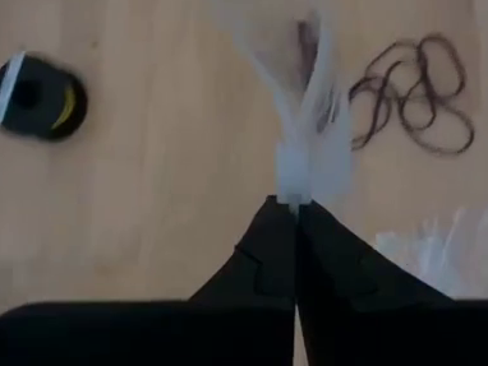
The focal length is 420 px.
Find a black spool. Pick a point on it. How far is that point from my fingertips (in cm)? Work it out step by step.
Where the fingertips would meet: at (293, 213), depth ≈ 11.0 cm
Black spool: at (46, 103), depth ≈ 31.6 cm
Forward = object depth - fingertip depth = 31.6 - 11.0 = 20.6 cm
Right of the fingertips ≈ -17.0 cm
Down from the fingertips ≈ -4.8 cm
Total distance = √(forward² + right² + down²) = √(20.6² + (-17.0)² + (-4.8)²) = 27.1 cm
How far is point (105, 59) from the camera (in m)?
0.350
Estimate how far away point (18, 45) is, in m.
0.363
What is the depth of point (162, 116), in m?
0.336
